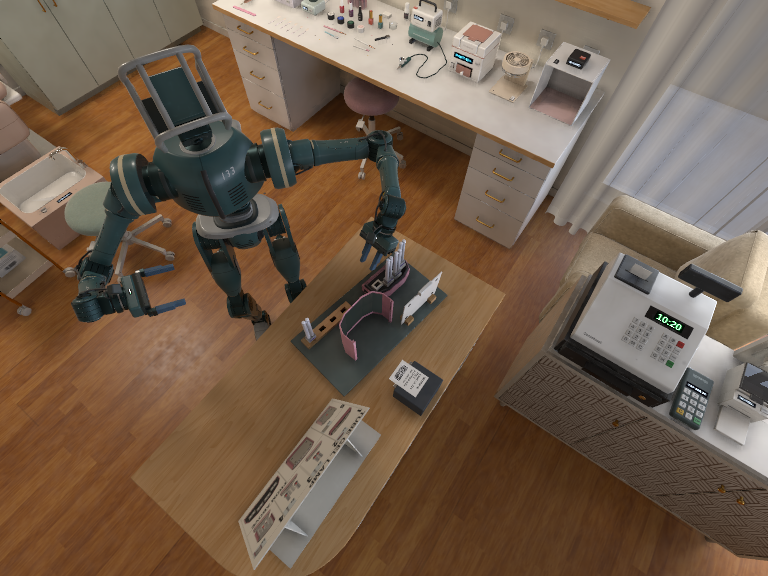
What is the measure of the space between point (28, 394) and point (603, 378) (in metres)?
2.728

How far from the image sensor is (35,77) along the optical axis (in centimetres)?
287.3

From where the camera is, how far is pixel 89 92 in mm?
3269

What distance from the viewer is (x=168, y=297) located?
2.441m

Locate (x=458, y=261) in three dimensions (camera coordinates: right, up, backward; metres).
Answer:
(0.475, 0.169, -2.607)

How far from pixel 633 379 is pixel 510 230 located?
134.6cm

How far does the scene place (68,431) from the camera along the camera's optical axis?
206.5 centimetres

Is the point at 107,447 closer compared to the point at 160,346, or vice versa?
the point at 107,447

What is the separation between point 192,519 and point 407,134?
2820mm

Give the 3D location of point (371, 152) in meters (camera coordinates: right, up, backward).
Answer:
(-0.041, 0.442, -1.332)

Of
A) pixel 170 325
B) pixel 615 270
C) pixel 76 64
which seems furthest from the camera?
pixel 76 64

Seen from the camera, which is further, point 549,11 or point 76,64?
point 76,64

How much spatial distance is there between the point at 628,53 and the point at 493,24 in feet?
2.383

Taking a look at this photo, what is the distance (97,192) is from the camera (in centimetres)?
225.8

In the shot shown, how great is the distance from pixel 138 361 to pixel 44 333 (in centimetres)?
59.6

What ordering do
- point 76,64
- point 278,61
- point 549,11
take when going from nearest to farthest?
point 549,11
point 278,61
point 76,64

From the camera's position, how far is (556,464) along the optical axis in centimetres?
203.7

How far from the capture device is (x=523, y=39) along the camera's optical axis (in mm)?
2251

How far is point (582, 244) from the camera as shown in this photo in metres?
2.200

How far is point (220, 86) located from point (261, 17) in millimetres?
1107

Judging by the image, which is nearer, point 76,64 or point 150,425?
point 150,425

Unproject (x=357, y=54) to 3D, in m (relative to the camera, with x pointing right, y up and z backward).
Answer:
(-0.150, 1.323, -2.315)

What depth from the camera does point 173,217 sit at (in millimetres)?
2730
